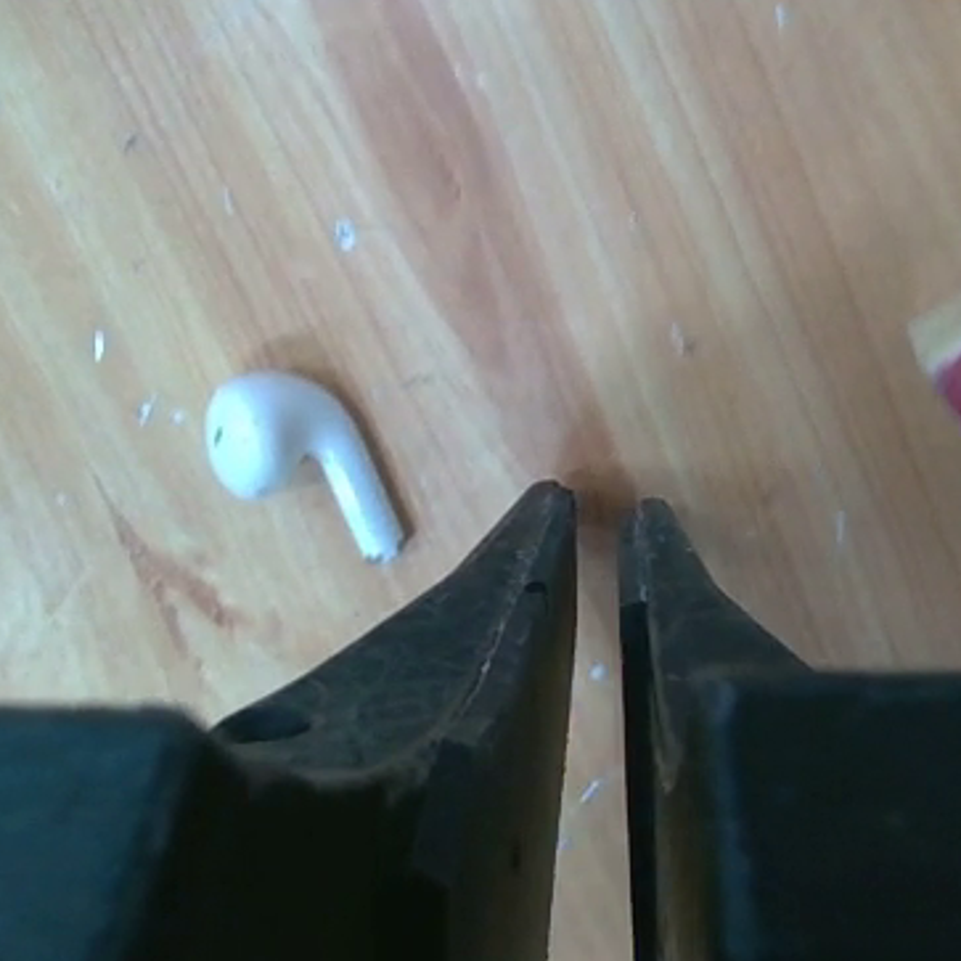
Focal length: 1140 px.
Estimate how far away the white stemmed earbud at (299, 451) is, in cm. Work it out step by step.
Actual size ≈ 2.5 cm
Edges: (211, 408), (387, 494)
Size in pixels = √((387 - 211)² + (494 - 408)²) = 196 px
Distance from the camera = focal length × actual size / size in pixels = 1140 × 2.5 / 196 = 14.5 cm
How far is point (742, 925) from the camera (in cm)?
3.1
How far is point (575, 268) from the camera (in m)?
0.144
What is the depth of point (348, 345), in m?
0.151
